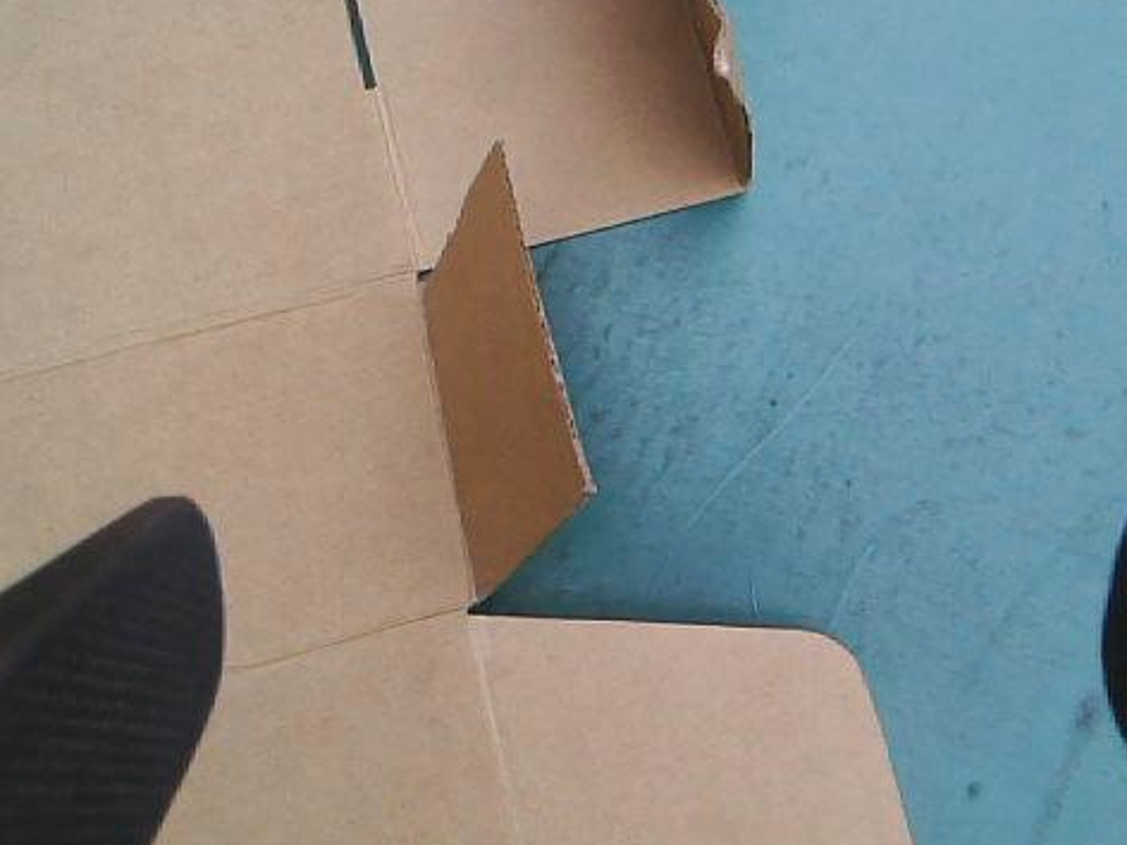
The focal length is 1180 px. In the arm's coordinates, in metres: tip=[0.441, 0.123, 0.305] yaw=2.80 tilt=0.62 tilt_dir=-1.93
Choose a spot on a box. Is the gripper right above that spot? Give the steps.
Box: at (228, 22)
Spot straight below the gripper: (637, 581)
Offset right in the picture ≈ -0.132 m
Offset up in the picture ≈ 0.168 m
Picture right, in the arm's axes = (cos(yaw), sin(yaw)) = (cos(2.80), sin(2.80)) = (-0.942, 0.335)
Picture up, in the arm's axes = (-sin(yaw), cos(yaw)) = (-0.335, -0.942)
Move = offset right · picture right + offset up · picture up = -0.132 · (-0.942, 0.335) + 0.168 · (-0.335, -0.942) = (0.068, -0.202) m
Target = tip + move = (0.441, 0.123) + (0.068, -0.202) = (0.509, -0.079) m
Distance to move = √(0.068² + (-0.202)²) = 0.213 m
Lined up (within 0.02 m)? 0.213 ≥ 0.02, so no
